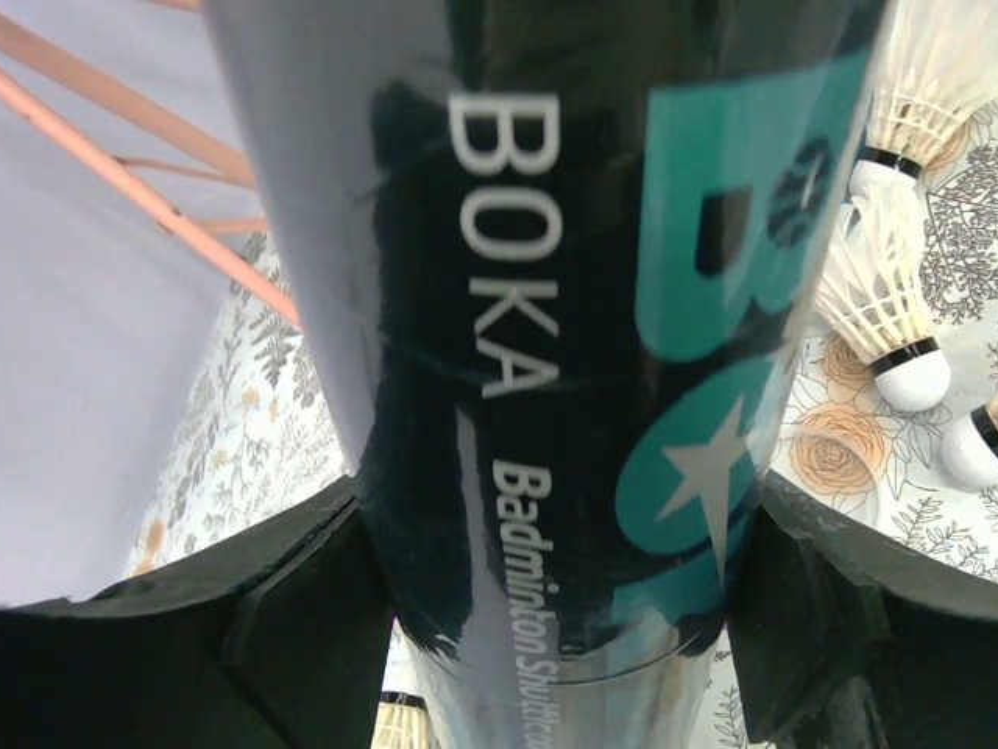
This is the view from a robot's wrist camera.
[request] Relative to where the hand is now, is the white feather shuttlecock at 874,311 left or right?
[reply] right
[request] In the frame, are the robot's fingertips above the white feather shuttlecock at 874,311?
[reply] No
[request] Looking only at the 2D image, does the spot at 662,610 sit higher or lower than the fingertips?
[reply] Lower
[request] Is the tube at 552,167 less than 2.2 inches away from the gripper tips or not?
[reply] No
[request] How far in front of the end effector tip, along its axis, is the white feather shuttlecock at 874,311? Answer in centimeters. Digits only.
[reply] 10.4
